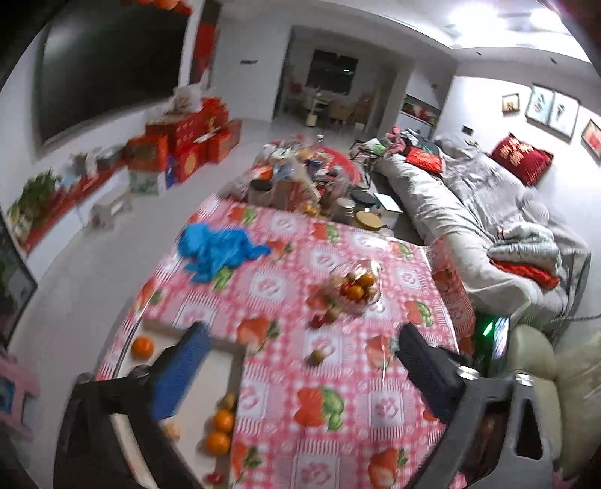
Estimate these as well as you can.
Prompt: Work out how far the point at (164, 215) is from the camera's viewpoint. Report lengths in m. Format: JSON
Response: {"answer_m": 1.43}

Prompt: Check whether the distance from the camera to the point at (341, 114) is below 1.9 m. Format: JSON
Response: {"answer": false}

Prompt: How do the point at (397, 186) and the point at (467, 260) compare, which is closer to the camera? Format: JSON
Response: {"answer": "point at (467, 260)"}

